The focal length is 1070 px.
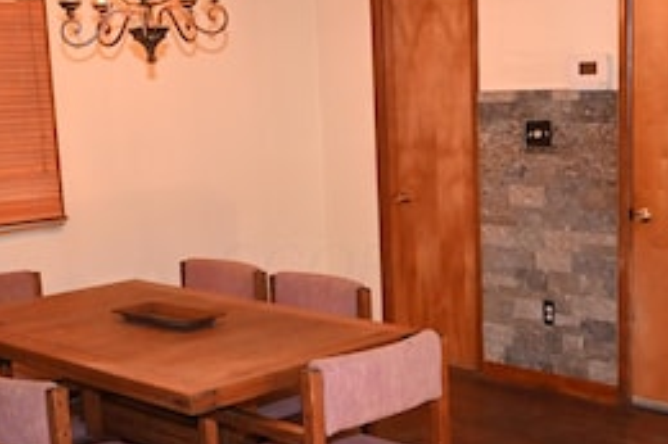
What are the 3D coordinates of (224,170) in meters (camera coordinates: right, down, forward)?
(-0.58, -0.27, 5.76)

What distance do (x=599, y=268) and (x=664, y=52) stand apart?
3.36ft

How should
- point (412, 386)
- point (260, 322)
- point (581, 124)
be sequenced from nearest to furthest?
point (412, 386) → point (260, 322) → point (581, 124)

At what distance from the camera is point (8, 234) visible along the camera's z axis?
4.93 metres

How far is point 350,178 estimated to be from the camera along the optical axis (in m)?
6.09

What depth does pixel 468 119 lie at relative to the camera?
5.45 metres

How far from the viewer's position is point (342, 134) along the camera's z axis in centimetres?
608

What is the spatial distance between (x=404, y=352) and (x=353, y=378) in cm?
20

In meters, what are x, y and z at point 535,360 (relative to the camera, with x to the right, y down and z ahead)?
(1.01, 0.69, 5.31)

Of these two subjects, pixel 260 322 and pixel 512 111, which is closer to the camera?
pixel 260 322

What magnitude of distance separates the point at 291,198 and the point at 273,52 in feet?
2.68

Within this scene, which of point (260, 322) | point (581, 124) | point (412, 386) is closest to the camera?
point (412, 386)

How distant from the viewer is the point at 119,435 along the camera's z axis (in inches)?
150

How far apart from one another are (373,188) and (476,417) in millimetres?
1574

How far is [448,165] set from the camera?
5.59 metres

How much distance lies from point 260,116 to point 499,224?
1.47 meters

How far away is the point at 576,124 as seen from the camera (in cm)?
497

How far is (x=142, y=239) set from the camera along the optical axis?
541 cm

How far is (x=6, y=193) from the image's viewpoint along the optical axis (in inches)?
193

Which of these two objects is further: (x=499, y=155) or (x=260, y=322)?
(x=499, y=155)

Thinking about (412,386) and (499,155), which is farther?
(499,155)

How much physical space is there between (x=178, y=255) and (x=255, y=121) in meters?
0.86

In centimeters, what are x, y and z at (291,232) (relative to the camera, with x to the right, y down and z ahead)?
(-24, 6, 611)
